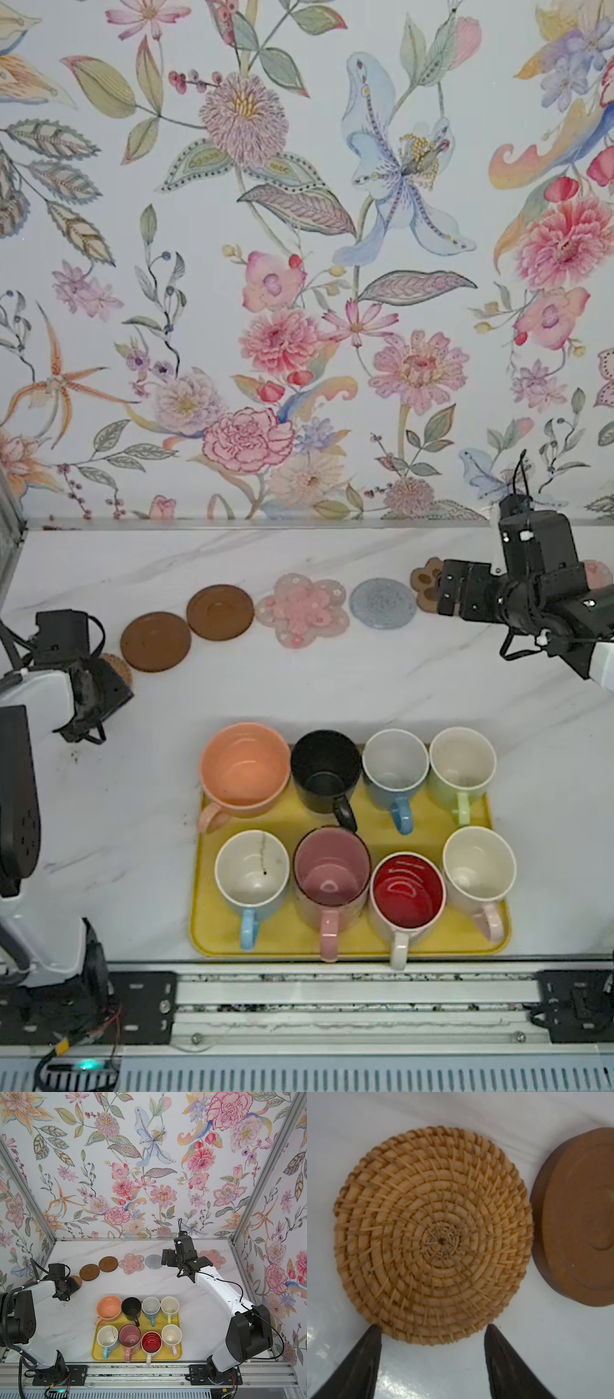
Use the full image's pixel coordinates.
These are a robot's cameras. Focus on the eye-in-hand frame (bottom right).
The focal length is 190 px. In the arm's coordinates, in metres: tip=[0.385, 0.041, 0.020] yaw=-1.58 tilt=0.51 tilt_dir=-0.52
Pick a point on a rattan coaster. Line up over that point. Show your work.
Rattan coaster: pixel (433, 1236)
Spot straight below the gripper: (429, 1333)
Gap right in the picture ≈ 0.003 m
Gap up in the picture ≈ 0.046 m
Picture right, in the arm's axes = (cos(yaw), sin(yaw)) = (cos(-1.58), sin(-1.58)) = (-0.009, -1.000)
Picture up, in the arm's axes = (-sin(yaw), cos(yaw)) = (1.000, -0.009)
Move = gap right × picture right + gap up × picture up = 0.003 × (-0.009, -1.000) + 0.046 × (1.000, -0.009) = (0.046, -0.003) m
Goal = tip + move = (0.385, 0.041) + (0.046, -0.003) = (0.431, 0.038) m
Length of the move = √(0.046² + (-0.003)²) = 0.046 m
Already lined up (within 0.02 m)? 0.046 ≥ 0.02, so no
